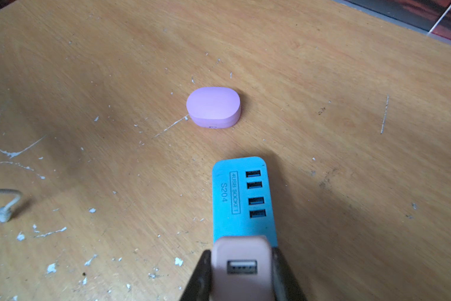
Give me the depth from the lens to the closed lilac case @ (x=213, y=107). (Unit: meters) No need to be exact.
0.22 m
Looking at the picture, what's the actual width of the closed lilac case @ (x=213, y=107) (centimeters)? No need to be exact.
6 cm
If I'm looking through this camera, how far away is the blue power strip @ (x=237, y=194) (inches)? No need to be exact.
7 in
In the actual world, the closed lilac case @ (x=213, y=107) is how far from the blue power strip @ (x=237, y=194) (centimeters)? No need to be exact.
10 cm
